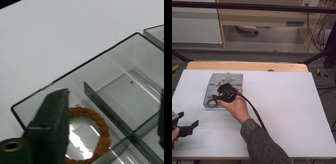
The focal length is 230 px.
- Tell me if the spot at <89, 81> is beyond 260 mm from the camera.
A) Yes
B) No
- B) No
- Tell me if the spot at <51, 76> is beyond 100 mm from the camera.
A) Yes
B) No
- A) Yes
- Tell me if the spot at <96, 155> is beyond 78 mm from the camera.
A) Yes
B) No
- A) Yes
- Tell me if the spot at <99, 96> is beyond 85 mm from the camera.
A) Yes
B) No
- A) Yes
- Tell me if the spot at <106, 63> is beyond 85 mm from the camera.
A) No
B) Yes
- B) Yes
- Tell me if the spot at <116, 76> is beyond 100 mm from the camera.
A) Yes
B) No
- A) Yes
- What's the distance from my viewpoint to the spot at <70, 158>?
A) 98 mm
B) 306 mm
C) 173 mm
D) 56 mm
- C) 173 mm
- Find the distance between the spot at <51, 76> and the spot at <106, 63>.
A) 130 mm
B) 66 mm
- B) 66 mm
